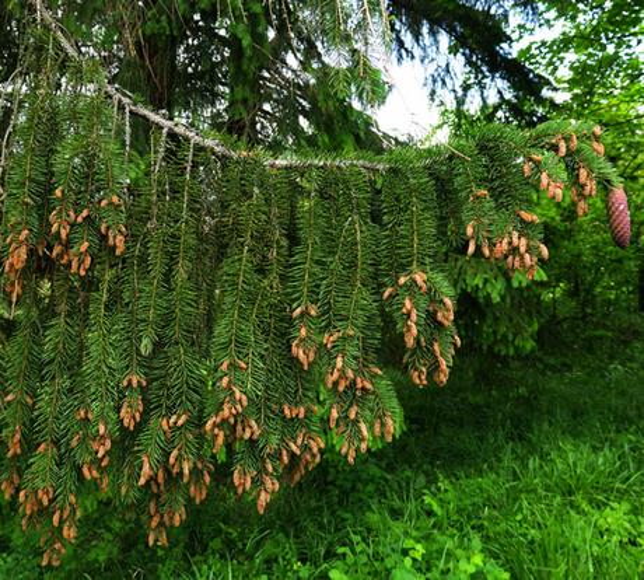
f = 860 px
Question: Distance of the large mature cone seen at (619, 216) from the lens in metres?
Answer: 1.19

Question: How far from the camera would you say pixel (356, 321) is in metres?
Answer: 1.21

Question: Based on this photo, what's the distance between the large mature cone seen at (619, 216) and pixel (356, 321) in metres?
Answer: 0.39

